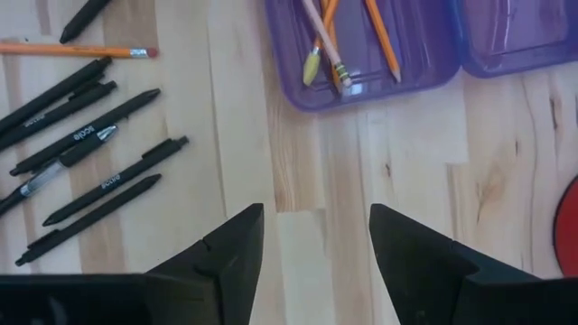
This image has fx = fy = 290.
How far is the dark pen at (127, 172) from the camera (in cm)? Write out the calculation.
True size ≈ 14.6 cm
Edge pixels: (43, 223), (186, 137)
Size in the image = √((186 − 43)² + (223 − 137)²) = 167 px
Depth = focal length × true size / size in the image = 290 × 14.6 / 167 = 25.4 cm
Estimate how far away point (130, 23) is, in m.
0.25
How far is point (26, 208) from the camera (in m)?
0.26
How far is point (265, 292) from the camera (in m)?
0.26
